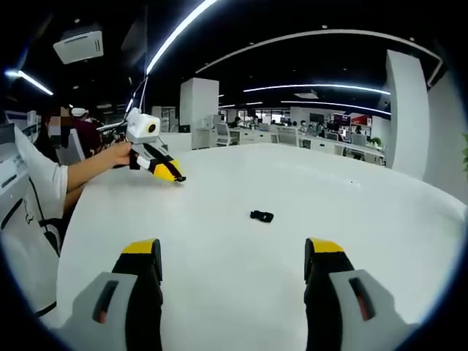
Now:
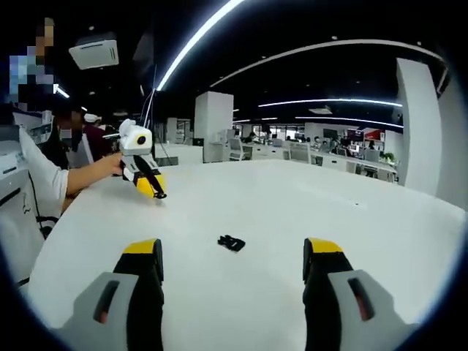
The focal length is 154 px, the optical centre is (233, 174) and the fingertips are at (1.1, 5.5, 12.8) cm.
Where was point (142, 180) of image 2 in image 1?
[159, 166]
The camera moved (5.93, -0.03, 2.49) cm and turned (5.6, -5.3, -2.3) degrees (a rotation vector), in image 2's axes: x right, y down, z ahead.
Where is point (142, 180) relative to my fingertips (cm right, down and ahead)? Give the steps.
In image 1: (159, 166)
Lens distortion: too large to triangulate
Depth ≈ 28.0 cm
Right of the camera ≈ -19.0 cm
Down from the camera ≈ 1.2 cm
From the fingertips = (right, down, depth) − fingertips = (-19.0, 1.2, 28.0) − (1.1, 5.5, 12.8) = (-20.1, -4.3, 15.2) cm
Between the fingers? no
